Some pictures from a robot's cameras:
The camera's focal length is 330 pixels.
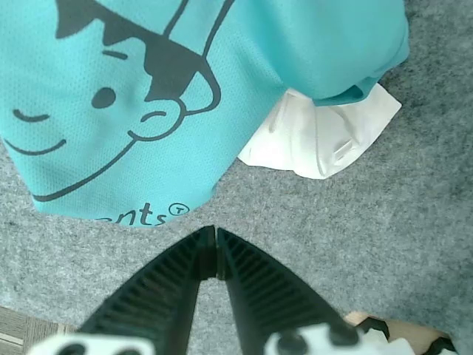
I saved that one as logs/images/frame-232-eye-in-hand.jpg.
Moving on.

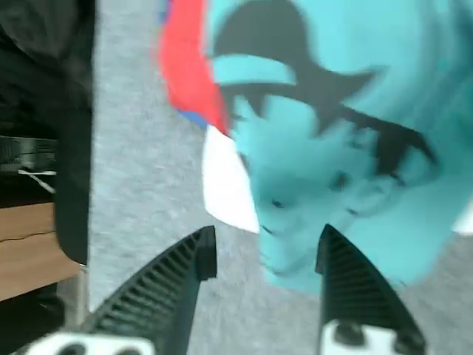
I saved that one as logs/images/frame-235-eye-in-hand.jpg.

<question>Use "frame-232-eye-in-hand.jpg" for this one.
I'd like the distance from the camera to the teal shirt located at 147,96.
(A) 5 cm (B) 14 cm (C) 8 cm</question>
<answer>(B)</answer>
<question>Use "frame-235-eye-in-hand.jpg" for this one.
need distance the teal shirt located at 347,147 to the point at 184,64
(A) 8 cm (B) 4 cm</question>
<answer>(A)</answer>
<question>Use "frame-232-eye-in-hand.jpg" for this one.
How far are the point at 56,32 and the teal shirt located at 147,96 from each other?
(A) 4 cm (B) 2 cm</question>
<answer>(A)</answer>
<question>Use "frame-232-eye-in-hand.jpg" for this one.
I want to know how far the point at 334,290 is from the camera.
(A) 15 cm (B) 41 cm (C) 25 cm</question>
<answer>(C)</answer>
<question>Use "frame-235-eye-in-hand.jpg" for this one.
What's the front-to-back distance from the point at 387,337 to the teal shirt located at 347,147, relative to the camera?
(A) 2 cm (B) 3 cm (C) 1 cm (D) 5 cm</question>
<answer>(D)</answer>
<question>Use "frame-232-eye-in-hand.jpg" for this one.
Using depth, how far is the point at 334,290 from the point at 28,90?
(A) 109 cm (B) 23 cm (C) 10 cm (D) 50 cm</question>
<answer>(B)</answer>
